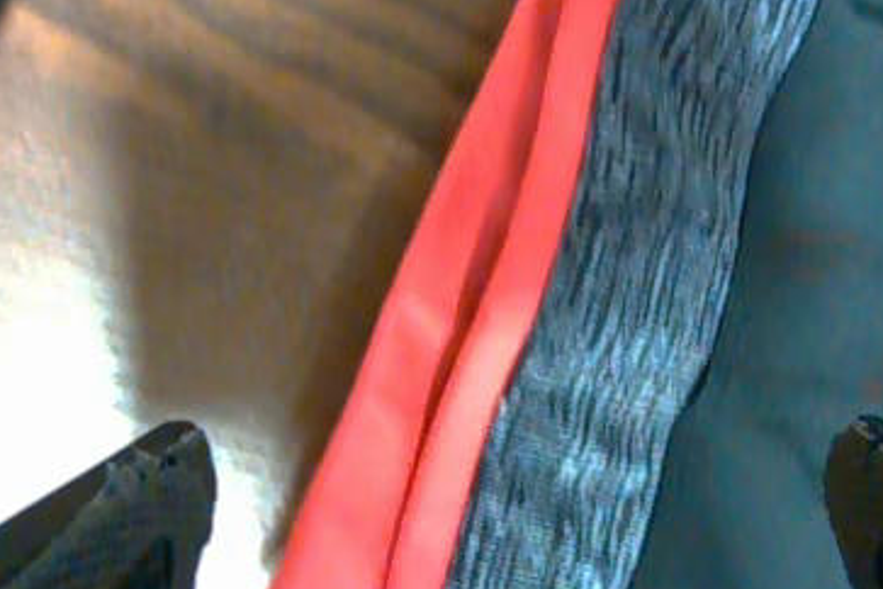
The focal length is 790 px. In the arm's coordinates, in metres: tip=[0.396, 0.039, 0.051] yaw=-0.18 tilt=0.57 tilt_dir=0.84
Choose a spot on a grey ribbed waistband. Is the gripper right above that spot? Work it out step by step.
Grey ribbed waistband: pixel (716, 10)
Where the gripper would land: (448, 392)
Gap right in the picture ≈ 0.055 m
Gap up in the picture ≈ 0.069 m
Picture right, in the arm's axes = (cos(yaw), sin(yaw)) = (cos(-0.18), sin(-0.18)) = (0.984, -0.179)
Picture up, in the arm's axes = (-sin(yaw), cos(yaw)) = (0.179, 0.984)
Move = gap right × picture right + gap up × picture up = 0.055 × (0.984, -0.179) + 0.069 × (0.179, 0.984) = (0.066, 0.058) m
Goal = tip + move = (0.396, 0.039) + (0.066, 0.058) = (0.462, 0.097) m
Distance to move = √(0.066² + 0.058²) = 0.088 m
Lined up (within 0.02 m)? 0.088 ≥ 0.02, so no
